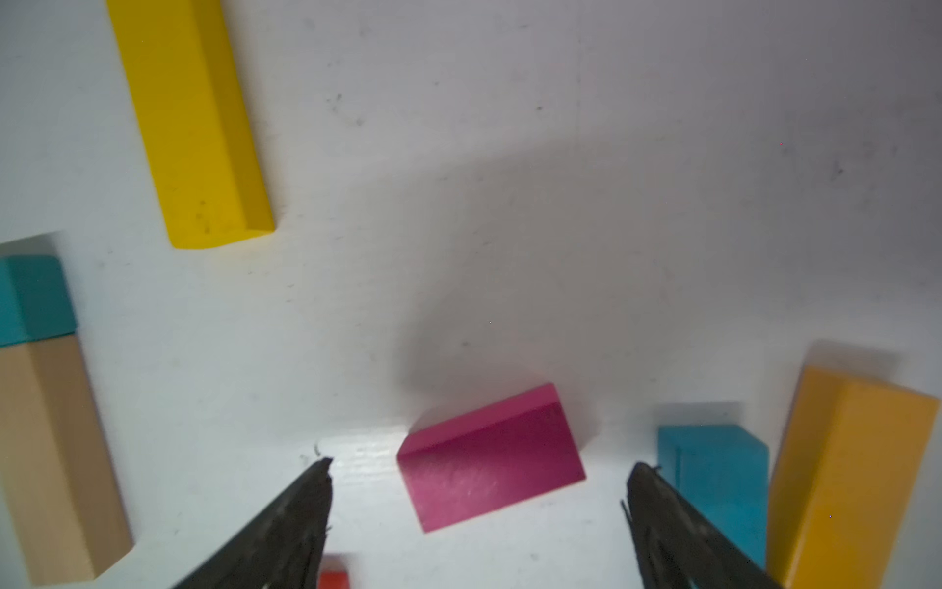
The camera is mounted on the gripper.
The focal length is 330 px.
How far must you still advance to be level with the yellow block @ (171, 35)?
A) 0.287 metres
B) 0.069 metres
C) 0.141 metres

B) 0.069 metres

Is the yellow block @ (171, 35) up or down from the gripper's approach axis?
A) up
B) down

A) up

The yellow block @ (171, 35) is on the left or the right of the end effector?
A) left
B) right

A) left

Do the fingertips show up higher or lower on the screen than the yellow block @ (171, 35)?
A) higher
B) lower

B) lower

